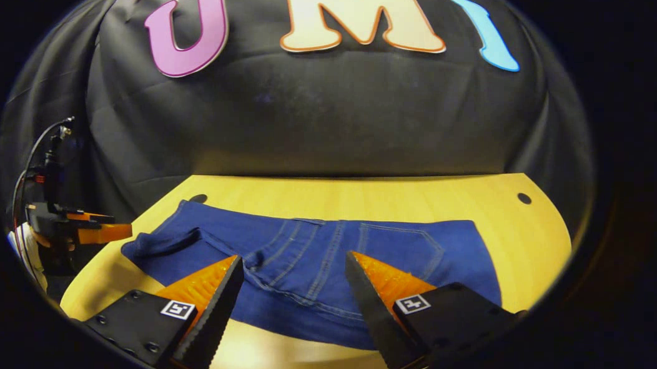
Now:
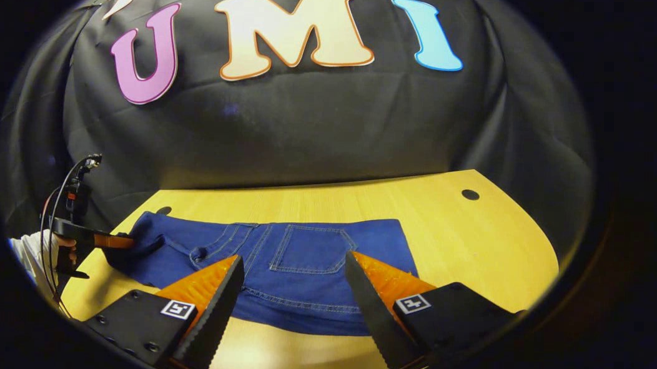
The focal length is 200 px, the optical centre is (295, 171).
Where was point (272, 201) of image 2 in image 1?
[330, 194]
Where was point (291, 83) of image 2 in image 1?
[362, 62]
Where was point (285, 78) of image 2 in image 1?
[356, 55]
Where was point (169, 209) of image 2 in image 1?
[205, 197]
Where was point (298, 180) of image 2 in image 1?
[358, 172]
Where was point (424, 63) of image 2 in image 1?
[489, 60]
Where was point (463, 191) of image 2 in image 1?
[518, 195]
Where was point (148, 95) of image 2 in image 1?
[189, 66]
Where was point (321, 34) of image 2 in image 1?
[391, 16]
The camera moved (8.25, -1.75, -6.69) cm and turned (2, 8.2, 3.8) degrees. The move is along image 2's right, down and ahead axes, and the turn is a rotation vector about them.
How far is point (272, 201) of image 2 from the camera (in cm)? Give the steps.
In image 1: (330, 194)
Lens distortion: small
Without the rotation = (330, 194) rotated by (-2, -8.2, -3.8) degrees = (303, 199)
Disparity in x = 303 - 272 = 31 px
Pixels from centre = 303 - 295 = 8 px
Depth = (focal length × move right - pixels from centre × move ahead) / disparity = (200 × 8.25 - 8 × (-6.69)) / 31 = (1650 - (-53.52)) / 31 = 1703.52 / 31 = 55.0 cm
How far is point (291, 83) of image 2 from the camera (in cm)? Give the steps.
In image 1: (362, 62)
Lens distortion: too large to triangulate
Depth ≈ 42.8 cm
